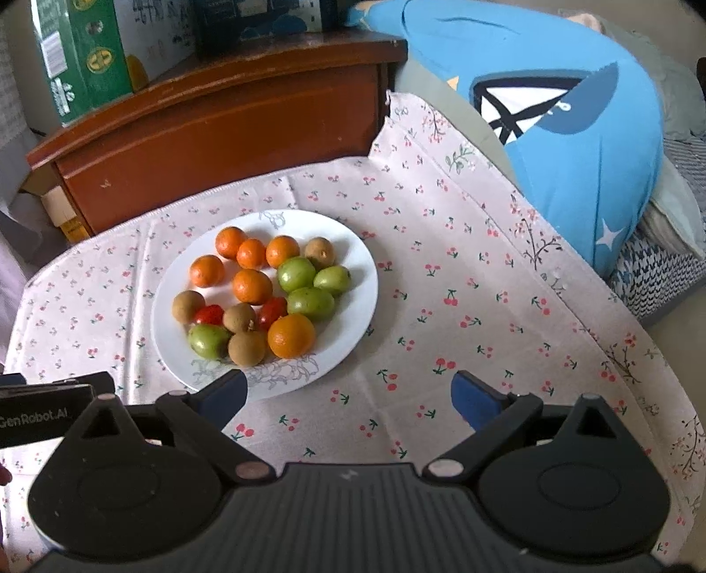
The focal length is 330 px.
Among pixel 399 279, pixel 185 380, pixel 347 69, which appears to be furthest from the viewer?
pixel 347 69

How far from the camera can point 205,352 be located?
8.86 inches

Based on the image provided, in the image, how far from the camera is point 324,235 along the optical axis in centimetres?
31.0

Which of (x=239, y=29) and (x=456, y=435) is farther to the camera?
(x=239, y=29)

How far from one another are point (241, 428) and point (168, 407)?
0.150 meters

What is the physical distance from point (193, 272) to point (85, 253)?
23.3cm

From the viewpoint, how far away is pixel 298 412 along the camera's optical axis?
21.5cm

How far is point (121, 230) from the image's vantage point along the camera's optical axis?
1.169 feet

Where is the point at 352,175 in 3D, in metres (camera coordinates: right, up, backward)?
(0.005, 0.150, -0.387)

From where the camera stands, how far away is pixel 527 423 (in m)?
0.070

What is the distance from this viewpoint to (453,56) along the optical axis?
0.227 m

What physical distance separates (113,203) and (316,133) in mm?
286

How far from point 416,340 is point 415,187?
0.191m

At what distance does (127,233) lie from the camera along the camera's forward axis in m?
0.352

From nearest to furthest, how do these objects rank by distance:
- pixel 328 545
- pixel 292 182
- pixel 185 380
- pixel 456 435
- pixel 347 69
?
pixel 328 545 → pixel 456 435 → pixel 185 380 → pixel 347 69 → pixel 292 182

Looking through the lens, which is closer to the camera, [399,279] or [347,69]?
[399,279]

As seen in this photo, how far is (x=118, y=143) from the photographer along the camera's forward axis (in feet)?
0.941

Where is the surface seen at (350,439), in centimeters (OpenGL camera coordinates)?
(0.1, -9.4, -20.2)

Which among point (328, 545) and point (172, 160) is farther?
point (172, 160)

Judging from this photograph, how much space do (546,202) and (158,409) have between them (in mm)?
242

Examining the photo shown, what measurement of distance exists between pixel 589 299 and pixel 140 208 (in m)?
0.499

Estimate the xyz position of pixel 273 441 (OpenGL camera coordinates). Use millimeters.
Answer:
(-51, -98, -202)

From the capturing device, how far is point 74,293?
29.9 centimetres
